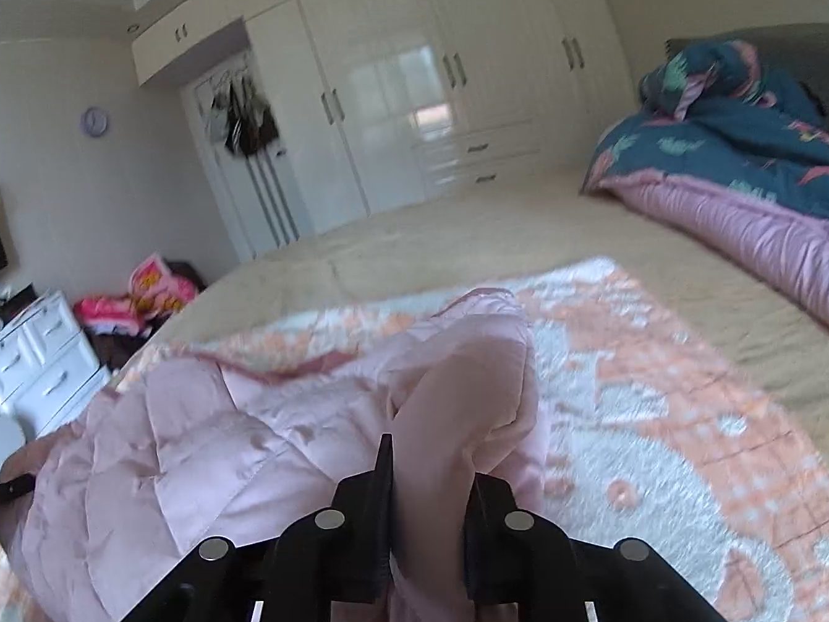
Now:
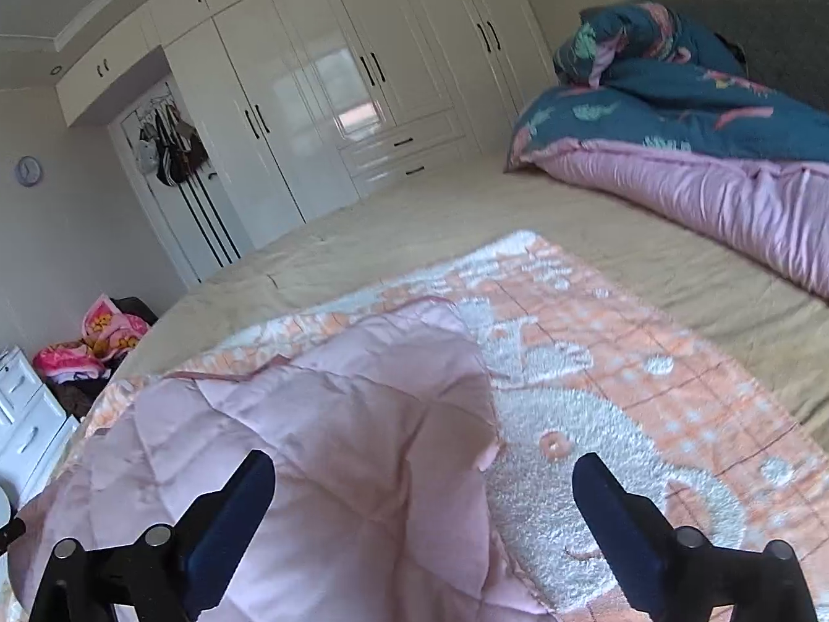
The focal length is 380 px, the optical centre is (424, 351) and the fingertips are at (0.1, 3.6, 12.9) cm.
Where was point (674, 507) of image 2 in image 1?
[732, 577]
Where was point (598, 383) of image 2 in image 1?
[672, 434]
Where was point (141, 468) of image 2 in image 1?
[146, 457]
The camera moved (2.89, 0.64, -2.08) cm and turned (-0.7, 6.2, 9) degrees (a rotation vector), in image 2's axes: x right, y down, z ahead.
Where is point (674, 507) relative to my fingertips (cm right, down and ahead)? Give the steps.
Match in image 1: (732, 577)
Lens distortion: too large to triangulate
Depth by eye ≈ 16.9 cm
Right of the camera ≈ 14.3 cm
Down from the camera ≈ 8.9 cm
Offset = (right, down, depth) - fingertips = (14.3, 8.9, 16.9) - (0.1, 3.6, 12.9) = (14.2, 5.3, 4.0) cm
Is that point where the fingertips would close? no
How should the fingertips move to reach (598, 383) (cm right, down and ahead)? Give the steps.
Match in image 1: (672, 434)
Lens distortion: too large to triangulate
Depth by eye ≈ 27.4 cm
Right of the camera ≈ 13.6 cm
Down from the camera ≈ 2.5 cm
Offset = (right, down, depth) - fingertips = (13.6, 2.5, 27.4) - (0.1, 3.6, 12.9) = (13.5, -1.1, 14.5) cm
Is that point where the fingertips would close? no
